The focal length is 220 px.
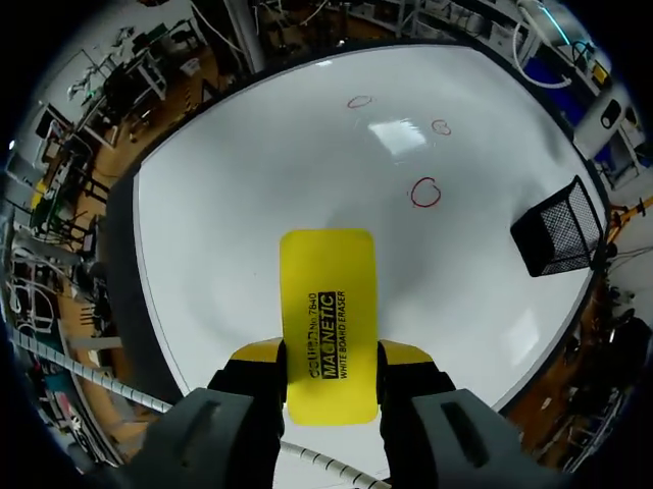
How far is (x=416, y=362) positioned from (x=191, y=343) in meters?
0.232

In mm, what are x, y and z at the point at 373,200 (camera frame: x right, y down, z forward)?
(42, -49, 207)

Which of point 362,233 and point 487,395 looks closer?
point 362,233

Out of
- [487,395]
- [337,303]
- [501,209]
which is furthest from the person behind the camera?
[501,209]

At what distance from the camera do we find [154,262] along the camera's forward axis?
0.212 m

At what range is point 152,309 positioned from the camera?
0.199 m

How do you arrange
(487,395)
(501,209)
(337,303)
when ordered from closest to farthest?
(337,303)
(487,395)
(501,209)

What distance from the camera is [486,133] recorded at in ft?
0.721

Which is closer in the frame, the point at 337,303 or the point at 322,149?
the point at 337,303

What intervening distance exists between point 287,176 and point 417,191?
139mm

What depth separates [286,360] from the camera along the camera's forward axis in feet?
0.292

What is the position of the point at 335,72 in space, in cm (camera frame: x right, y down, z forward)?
(0.5, -28.4, 26.0)

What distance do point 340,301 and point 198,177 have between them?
25.4cm

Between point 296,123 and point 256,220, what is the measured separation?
0.136 m

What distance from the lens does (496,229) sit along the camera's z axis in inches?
7.50

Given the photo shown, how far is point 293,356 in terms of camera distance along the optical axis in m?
0.089

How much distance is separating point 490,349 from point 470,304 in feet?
0.201

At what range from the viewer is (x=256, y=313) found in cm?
19.1

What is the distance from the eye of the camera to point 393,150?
0.218 meters

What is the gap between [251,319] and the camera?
190mm

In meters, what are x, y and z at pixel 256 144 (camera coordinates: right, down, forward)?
(-0.094, -0.131, 0.234)

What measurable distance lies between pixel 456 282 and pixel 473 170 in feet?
0.461

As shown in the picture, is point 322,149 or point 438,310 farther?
point 322,149
